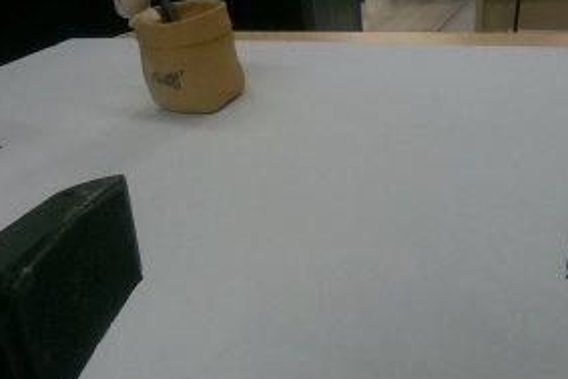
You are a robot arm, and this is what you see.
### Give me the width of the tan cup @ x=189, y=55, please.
77 millimetres.

